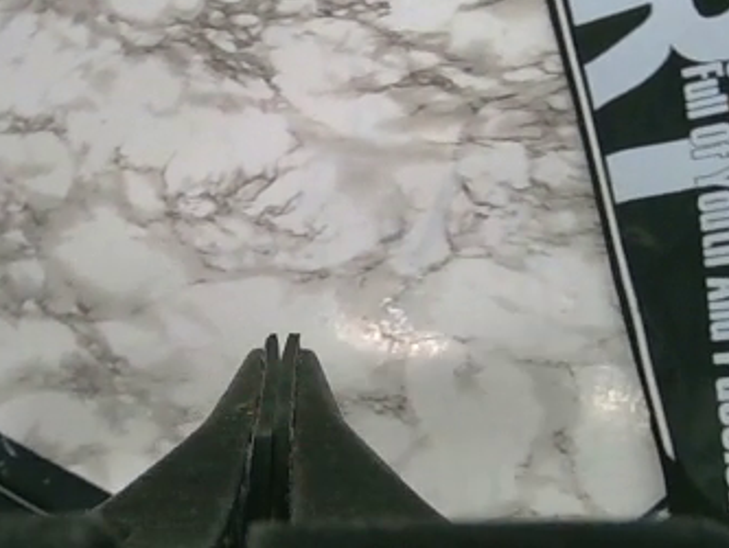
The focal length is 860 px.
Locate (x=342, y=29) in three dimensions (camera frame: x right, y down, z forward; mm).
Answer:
(-15, -163, 572)

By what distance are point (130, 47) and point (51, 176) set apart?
0.12m

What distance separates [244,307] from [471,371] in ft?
0.51

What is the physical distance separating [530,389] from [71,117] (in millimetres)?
424

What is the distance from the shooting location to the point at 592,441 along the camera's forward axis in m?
0.42

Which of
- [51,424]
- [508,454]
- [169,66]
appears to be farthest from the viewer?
[169,66]

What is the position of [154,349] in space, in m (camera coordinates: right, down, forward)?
(-0.137, 0.049, 0.553)

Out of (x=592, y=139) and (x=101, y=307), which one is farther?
(x=101, y=307)

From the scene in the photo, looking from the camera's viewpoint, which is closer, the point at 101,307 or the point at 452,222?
the point at 452,222

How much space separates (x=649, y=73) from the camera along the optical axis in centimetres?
45.4

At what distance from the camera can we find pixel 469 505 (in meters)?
0.44

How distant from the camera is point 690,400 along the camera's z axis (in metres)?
0.38

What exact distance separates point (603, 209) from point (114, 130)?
37.3 centimetres

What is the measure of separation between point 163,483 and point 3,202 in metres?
0.64

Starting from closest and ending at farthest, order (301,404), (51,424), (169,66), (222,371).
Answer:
(301,404)
(222,371)
(51,424)
(169,66)

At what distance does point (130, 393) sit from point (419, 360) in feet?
0.65

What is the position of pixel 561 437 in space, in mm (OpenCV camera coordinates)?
(96, 80, 429)

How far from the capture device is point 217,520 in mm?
78

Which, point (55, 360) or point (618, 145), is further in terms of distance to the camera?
point (55, 360)

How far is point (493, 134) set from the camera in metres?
0.50

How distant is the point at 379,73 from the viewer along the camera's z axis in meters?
0.55

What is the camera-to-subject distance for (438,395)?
46.3cm

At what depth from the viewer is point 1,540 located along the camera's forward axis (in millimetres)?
33
